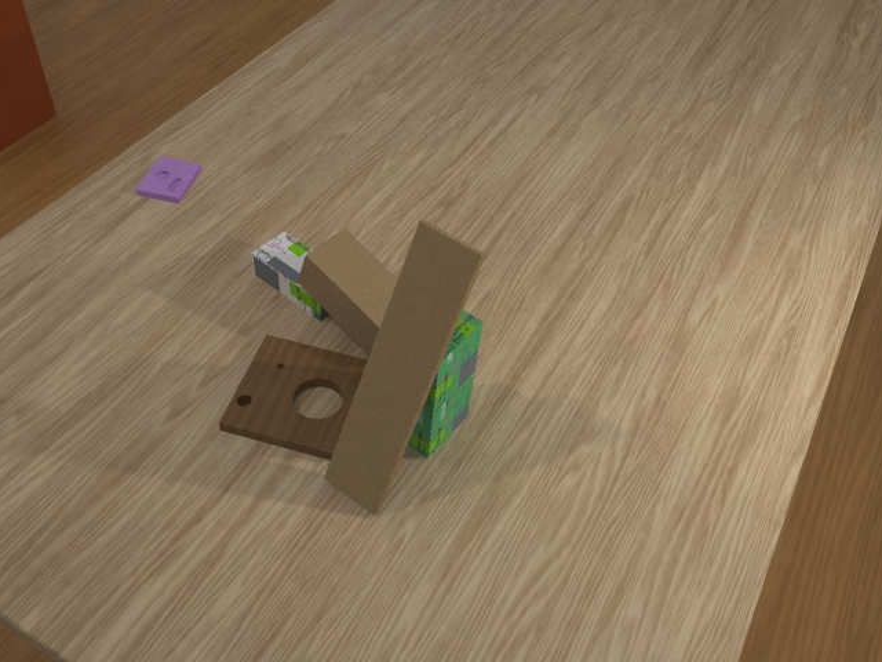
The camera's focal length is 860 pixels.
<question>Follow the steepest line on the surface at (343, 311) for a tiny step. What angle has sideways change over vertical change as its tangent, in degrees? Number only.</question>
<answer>0</answer>
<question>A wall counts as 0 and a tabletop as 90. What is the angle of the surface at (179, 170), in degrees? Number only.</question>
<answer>90</answer>
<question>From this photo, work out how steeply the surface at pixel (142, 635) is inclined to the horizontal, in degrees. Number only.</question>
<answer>0</answer>
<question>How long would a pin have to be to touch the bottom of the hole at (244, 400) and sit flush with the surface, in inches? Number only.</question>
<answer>0.4</answer>
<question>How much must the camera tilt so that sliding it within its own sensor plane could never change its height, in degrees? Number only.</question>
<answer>42</answer>
